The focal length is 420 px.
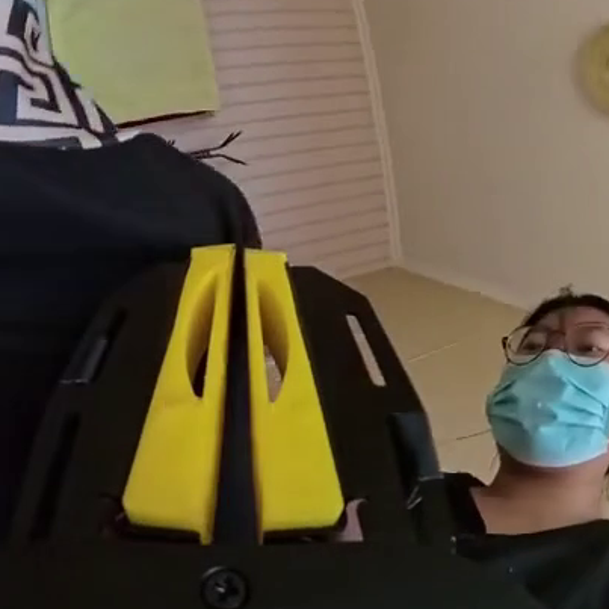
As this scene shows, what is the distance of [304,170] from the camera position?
3.03 m

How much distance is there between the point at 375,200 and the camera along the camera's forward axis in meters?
3.40

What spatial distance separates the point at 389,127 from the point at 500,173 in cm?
110.7

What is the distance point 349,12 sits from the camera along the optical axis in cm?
298.5

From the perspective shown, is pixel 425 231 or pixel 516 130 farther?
pixel 425 231

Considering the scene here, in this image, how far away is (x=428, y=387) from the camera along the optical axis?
6.434ft

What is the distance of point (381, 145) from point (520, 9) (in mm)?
1597

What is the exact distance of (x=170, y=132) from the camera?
239.7 cm

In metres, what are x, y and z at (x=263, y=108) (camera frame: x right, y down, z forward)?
(-0.267, -1.378, 2.773)

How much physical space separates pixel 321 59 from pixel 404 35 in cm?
66.9

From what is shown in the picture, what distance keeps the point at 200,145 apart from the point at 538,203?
2.14 m

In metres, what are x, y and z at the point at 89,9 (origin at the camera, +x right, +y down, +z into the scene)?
(-1.187, -1.663, 1.828)

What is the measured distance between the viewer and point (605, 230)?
1.97m

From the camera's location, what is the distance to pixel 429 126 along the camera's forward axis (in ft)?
9.28

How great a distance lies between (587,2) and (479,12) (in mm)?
737

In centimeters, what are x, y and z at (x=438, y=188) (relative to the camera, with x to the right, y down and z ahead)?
(99.4, -82.4, 295.4)

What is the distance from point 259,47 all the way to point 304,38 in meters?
0.41

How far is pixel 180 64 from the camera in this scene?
7.110 ft

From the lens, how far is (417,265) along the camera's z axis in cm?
338.0

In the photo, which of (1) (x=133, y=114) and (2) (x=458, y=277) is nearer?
(1) (x=133, y=114)
